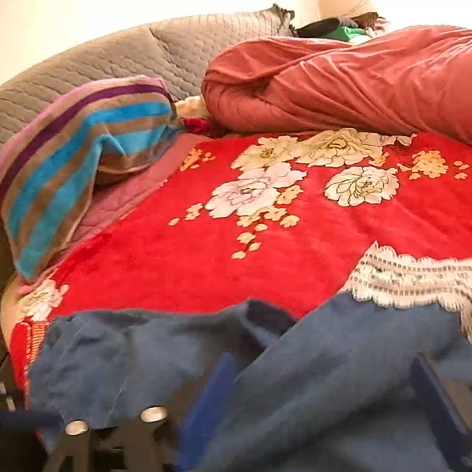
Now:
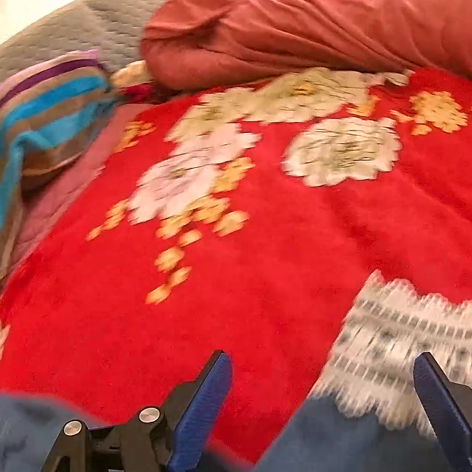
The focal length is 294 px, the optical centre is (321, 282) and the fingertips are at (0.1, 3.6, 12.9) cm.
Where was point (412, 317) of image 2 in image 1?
[393, 262]
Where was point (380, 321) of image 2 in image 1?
[376, 263]
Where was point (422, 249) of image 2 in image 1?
[404, 240]
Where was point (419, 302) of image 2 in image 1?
[398, 256]
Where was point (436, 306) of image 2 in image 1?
[407, 258]
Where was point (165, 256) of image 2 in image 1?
[244, 236]
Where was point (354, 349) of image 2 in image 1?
[361, 275]
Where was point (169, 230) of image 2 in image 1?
[245, 222]
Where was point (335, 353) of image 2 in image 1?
[351, 276]
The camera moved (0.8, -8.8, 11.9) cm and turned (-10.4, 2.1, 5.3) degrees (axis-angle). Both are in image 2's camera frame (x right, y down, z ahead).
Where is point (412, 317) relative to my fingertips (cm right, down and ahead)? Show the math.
In image 1: (393, 262)
Lens distortion: small
With the camera's turn undone = (393, 262) rotated by (10.4, -2.1, -5.3) degrees = (379, 201)
Disparity in y = 201 - 317 = -116 px
Pixels from centre = 201 - 282 = -81 px
Depth = (focal length * move down - pixels from centre * move ahead) / disparity = (294 * (-8.8) - (-81) * 11.9) / (-116) = (-2587.2 - (-963.9)) / (-116) = -1623.3 / (-116) = 14.0 cm
Right of the camera = (x - centre x) * depth / focal length = (412 - 321) * 14.0 / 294 = 4.3 cm
Down from the camera = (y - centre y) * depth / focal length = (317 - 282) * 14.0 / 294 = 1.7 cm
From the fingertips = (right, down, depth) - fingertips = (4.3, 1.7, 14.0) - (0.1, 3.6, 12.9) = (4.2, -1.9, 1.1) cm
Between the fingers? no
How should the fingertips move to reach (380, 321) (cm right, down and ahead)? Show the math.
In image 1: (376, 263)
Lens distortion: small
With the camera's turn undone = (376, 263) rotated by (10.4, -2.1, -5.3) degrees = (362, 204)
Disparity in y = 204 - 321 = -117 px
Pixels from centre = 204 - 282 = -78 px
Depth = (focal length * move down - pixels from centre * move ahead) / disparity = (294 * (-8.8) - (-78) * 11.9) / (-117) = (-2587.2 - (-928.2)) / (-117) = -1659 / (-117) = 14.2 cm
Right of the camera = (x - centre x) * depth / focal length = (380 - 321) * 14.2 / 294 = 2.8 cm
Down from the camera = (y - centre y) * depth / focal length = (321 - 282) * 14.2 / 294 = 1.9 cm
From the fingertips = (right, down, depth) - fingertips = (2.8, 1.9, 14.2) - (0.1, 3.6, 12.9) = (2.7, -1.7, 1.3) cm
Between the fingers? no
